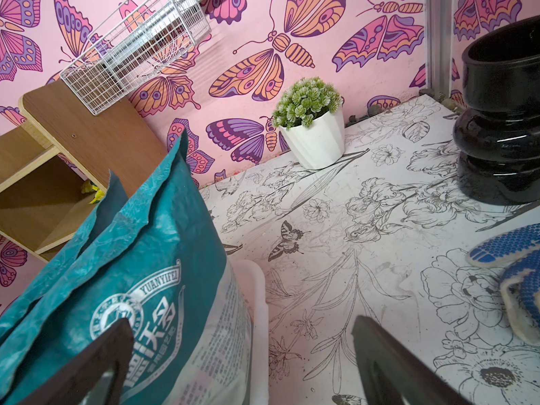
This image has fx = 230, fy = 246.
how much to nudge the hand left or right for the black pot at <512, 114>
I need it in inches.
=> right by 11.2
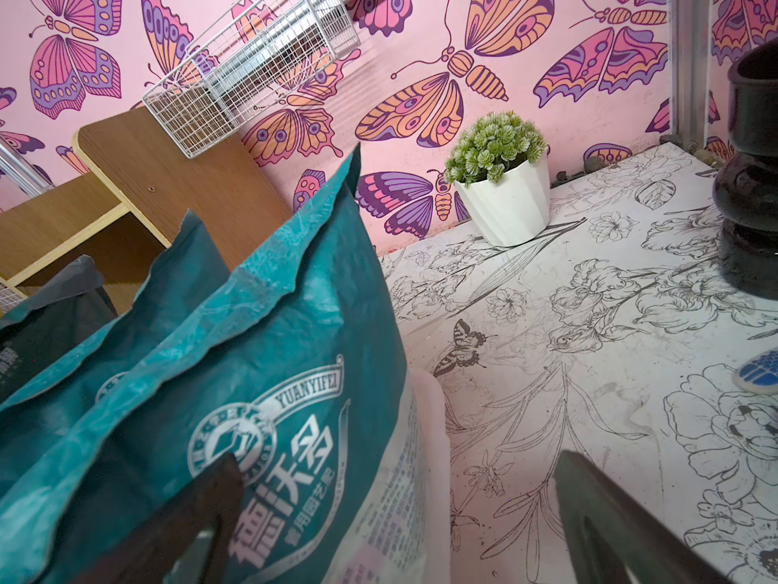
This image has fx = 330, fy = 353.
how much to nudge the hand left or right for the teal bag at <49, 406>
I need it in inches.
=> left by 5.5
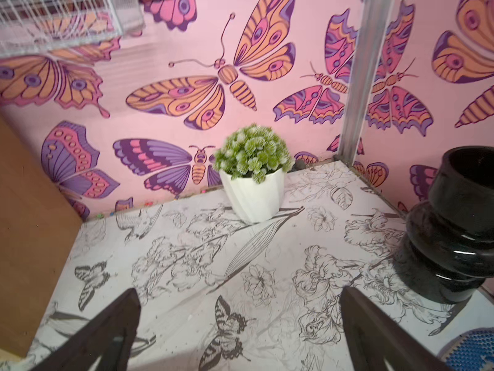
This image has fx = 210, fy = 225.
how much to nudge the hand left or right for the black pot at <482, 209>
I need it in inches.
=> right by 9.3
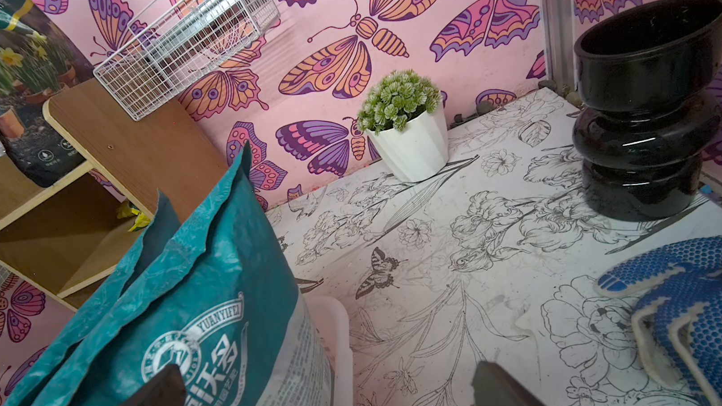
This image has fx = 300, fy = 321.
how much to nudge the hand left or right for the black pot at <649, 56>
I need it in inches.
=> right by 9.7
